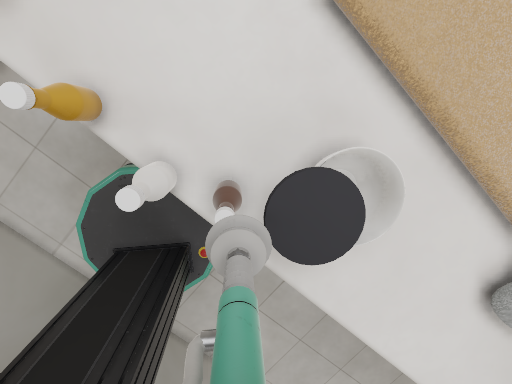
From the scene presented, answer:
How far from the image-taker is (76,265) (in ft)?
4.381

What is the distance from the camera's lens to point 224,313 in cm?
11.0

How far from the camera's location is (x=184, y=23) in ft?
1.568

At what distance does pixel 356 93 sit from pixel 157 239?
2.855 feet

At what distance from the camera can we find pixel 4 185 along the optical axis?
1223 mm

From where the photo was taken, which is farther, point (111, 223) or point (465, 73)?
point (111, 223)

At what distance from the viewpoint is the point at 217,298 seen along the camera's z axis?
1.428 m

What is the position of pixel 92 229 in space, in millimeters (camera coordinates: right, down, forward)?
(-616, 141, 1040)

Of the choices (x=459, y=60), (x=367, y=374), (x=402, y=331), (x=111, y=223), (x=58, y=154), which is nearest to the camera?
(x=459, y=60)

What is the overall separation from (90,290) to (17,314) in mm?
460

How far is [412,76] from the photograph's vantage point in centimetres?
47.7

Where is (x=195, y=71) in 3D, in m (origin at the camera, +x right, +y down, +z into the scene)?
(-0.109, -0.217, 0.498)

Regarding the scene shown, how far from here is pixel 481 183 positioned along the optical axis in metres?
0.554

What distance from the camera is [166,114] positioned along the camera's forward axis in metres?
0.512

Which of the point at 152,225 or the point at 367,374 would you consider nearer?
the point at 152,225

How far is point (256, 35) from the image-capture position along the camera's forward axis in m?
0.490

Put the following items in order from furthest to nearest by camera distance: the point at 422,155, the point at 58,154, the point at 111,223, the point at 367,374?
the point at 367,374 → the point at 58,154 → the point at 111,223 → the point at 422,155

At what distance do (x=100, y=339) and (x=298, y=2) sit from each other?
79.4 cm

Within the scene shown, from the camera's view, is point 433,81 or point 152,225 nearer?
point 433,81

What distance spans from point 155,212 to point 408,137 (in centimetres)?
86.0

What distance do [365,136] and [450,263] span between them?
0.364 meters

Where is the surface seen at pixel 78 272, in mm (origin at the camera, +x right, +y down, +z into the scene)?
(-861, 391, 1339)

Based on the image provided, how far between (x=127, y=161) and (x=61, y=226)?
0.448 m
